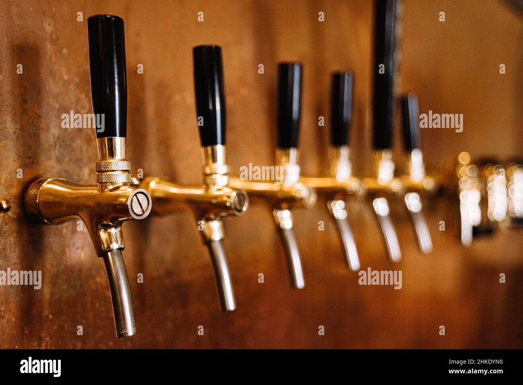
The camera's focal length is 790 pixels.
### Is the width of the brass coupling nut near column 113, row 171 above 0.4 inches?
Yes.

### Is the width of the curved tap nozzle near column 119, row 293 above 1.3 inches?
No.

### Is the width of the black tap handle near column 108, row 73 above 0.5 inches?
Yes.

### Need the farther of the gold-colored tap body near column 205, row 210 and the curved tap nozzle near column 119, row 293 from the camera.
The gold-colored tap body.

### If you measured the longest edge of the beer tap near column 111, row 171 and of the curved tap nozzle near column 119, row 293, which would be greater?
The beer tap.

### How long is the gold-colored tap body near column 205, row 210 from one end to the other? [inches] Roughly is fine.
Roughly 5 inches.

